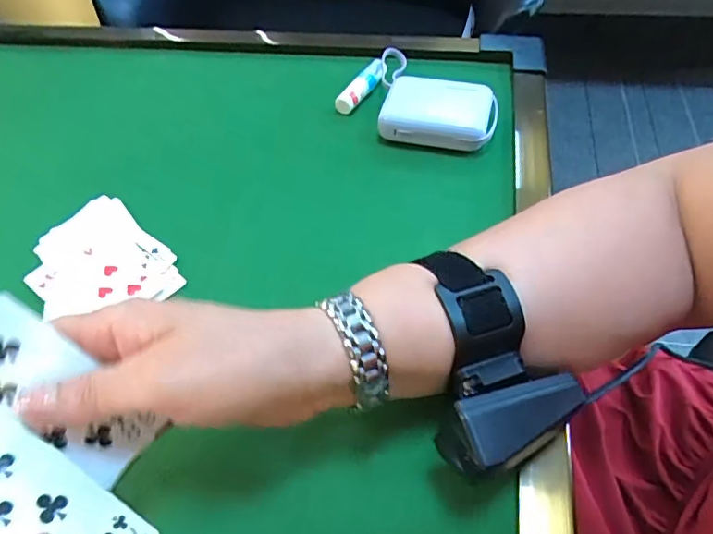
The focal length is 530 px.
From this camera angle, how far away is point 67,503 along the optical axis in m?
0.214

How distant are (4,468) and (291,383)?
0.116m

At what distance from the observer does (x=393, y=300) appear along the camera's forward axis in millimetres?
238

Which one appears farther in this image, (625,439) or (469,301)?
(625,439)

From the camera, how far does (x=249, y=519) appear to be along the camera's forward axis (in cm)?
26.0

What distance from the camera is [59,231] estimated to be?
1.263ft

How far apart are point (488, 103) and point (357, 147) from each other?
4.55 inches

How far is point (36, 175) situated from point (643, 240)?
0.439 meters

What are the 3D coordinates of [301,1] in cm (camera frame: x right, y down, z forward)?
(-10.9, -52.4, 103.8)

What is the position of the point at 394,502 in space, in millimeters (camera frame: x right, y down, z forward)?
(19, 118, 264)

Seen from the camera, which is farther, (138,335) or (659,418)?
(659,418)

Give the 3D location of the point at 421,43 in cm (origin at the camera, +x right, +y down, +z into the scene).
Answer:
(6.6, -22.5, 53.0)

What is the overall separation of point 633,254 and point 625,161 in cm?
155.3

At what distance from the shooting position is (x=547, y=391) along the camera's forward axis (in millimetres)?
243

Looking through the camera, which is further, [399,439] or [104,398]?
[399,439]

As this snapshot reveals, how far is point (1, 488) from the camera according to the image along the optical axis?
204 millimetres

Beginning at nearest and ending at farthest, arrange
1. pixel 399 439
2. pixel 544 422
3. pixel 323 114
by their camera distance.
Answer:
pixel 544 422
pixel 399 439
pixel 323 114

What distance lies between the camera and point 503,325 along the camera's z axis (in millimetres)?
239

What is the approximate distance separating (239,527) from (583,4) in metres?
1.568

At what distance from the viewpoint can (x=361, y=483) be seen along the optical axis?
26.8 cm

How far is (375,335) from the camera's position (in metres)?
0.227

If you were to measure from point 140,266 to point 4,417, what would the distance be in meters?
0.159

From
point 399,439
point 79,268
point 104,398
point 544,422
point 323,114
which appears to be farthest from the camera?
point 323,114
